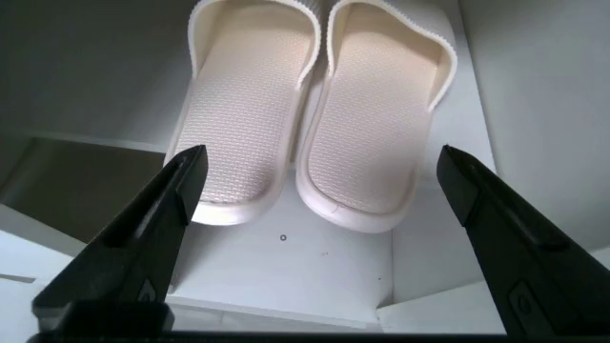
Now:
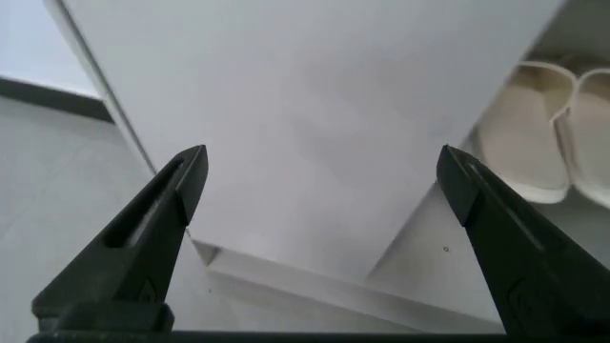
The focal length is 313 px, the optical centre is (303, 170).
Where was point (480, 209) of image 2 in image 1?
on the gripper
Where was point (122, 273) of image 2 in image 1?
on the gripper
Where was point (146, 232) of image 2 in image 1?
on the gripper
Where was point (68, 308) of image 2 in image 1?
on the gripper
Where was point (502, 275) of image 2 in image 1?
on the gripper
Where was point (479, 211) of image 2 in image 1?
on the gripper
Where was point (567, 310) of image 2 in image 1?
on the gripper
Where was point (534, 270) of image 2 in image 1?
on the gripper
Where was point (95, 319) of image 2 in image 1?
on the gripper
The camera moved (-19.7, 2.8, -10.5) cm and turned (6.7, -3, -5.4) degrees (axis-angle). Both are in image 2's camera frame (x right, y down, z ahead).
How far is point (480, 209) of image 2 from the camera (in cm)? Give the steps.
Match in image 1: it moves with the camera, so can't triangulate
Depth ≈ 9.7 cm
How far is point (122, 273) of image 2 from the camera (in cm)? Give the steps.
Match in image 1: it moves with the camera, so can't triangulate
Depth ≈ 6.5 cm
